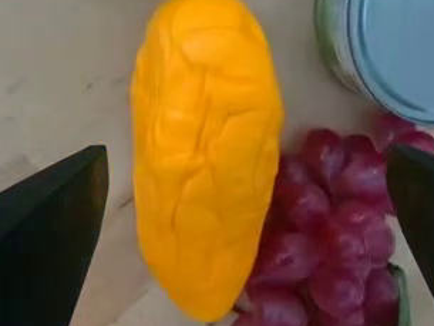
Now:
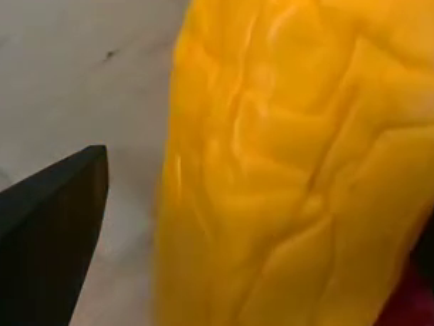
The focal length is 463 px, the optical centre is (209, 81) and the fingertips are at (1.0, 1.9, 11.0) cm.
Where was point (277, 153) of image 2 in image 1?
[176, 135]
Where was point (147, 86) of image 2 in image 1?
[113, 104]
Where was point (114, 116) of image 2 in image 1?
[93, 122]
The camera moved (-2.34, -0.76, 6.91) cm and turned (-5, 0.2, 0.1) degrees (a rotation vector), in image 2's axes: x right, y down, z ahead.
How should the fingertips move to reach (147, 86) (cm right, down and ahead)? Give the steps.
Same point in image 1: (113, 104)
Lens distortion: small
Corrected for the turn = (113, 104) rotated by (5, -0.2, -0.1) degrees = (111, 64)
Shift in x = 111 - 147 = -36 px
Pixels from centre = 111 - 209 = -98 px
Depth = (focal length * move right - pixels from centre * move ahead) / shift = (463 * (-2.34) - (-98) * 6.91) / (-36) = (-1083.42 - (-677.18)) / (-36) = -406.24 / (-36) = 11.3 cm
Right of the camera = (x - centre x) * depth / focal length = (147 - 209) * 11.3 / 463 = -1.5 cm
Down from the camera = (y - centre y) * depth / focal length = (86 - 81) * 11.3 / 463 = 0.1 cm
Offset = (right, down, depth) - fingertips = (-1.5, 0.1, 11.3) - (1.0, 1.9, 11.0) = (-2.5, -1.8, 0.3) cm
Is that point where the fingertips would close? maybe
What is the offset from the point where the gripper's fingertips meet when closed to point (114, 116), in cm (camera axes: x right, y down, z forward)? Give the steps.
Same point in image 1: (93, 122)
Lens distortion: small
Corrected for the turn = (93, 122) rotated by (5, -0.2, -0.1) degrees = (92, 82)
Shift in y = 82 - 116 = -34 px
Pixels from centre = 82 - 81 = 1 px
Depth = (focal length * move down - pixels from centre * move ahead) / shift = (463 * (-0.76) - 1 * 6.91) / (-34) = (-351.88 - 6.91) / (-34) = -358.79 / (-34) = 10.6 cm
Right of the camera = (x - centre x) * depth / focal length = (114 - 209) * 10.6 / 463 = -2.2 cm
Down from the camera = (y - centre y) * depth / focal length = (116 - 81) * 10.6 / 463 = 0.8 cm
Offset = (right, down, depth) - fingertips = (-2.2, 0.8, 10.6) - (1.0, 1.9, 11.0) = (-3.2, -1.1, -0.4) cm
Is that point where the fingertips would close? maybe
